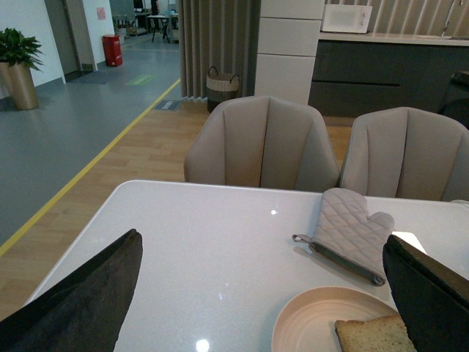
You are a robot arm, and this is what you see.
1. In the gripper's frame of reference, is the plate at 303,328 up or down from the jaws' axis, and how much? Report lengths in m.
Go 0.34 metres down.
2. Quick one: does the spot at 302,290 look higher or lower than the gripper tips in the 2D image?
The spot at 302,290 is lower in the 2D image.
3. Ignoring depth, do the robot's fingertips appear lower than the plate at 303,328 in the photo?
No.
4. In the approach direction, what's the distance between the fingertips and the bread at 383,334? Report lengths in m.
The bread at 383,334: 0.16 metres.
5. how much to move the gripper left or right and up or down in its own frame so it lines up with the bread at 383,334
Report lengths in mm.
You'd move 196 millimetres right and 312 millimetres down.
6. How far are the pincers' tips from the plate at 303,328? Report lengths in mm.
Something like 399 millimetres.
